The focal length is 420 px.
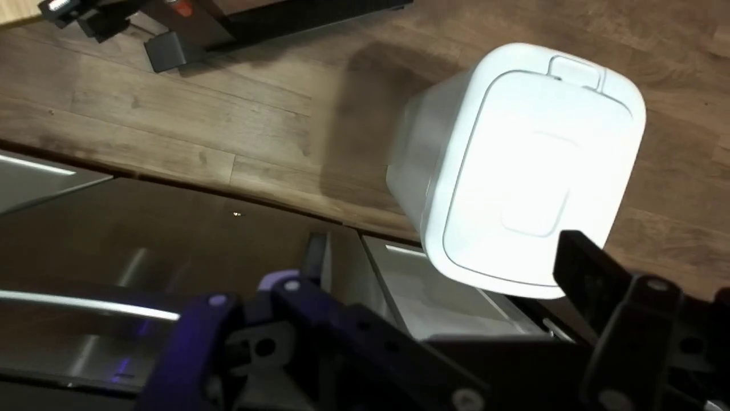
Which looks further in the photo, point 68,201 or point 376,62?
point 376,62

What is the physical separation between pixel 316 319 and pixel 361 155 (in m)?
1.114

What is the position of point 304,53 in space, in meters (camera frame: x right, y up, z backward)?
(-0.168, 0.410, -1.121)

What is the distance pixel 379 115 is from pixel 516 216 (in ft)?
2.037

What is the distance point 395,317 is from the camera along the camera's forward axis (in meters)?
0.624

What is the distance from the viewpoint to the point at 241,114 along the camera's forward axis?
1130 mm

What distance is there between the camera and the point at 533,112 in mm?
634

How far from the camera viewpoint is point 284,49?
3.648 feet

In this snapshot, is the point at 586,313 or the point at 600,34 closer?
the point at 586,313

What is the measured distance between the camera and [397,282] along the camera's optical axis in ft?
2.626

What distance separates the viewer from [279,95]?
44.63 inches

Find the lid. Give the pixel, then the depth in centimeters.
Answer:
[531,171], 65.0 centimeters

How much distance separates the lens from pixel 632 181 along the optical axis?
133.0cm

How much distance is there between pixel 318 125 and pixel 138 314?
0.851 m

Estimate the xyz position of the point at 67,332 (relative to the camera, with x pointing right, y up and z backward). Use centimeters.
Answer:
(-26.3, -11.0, -36.8)

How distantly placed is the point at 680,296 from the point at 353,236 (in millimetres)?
960

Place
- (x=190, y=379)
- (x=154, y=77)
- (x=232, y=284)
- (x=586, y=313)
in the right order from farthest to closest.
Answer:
(x=154, y=77), (x=232, y=284), (x=586, y=313), (x=190, y=379)

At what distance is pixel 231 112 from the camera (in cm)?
112.5

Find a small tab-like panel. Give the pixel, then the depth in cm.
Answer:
(576, 73), 64.0 cm
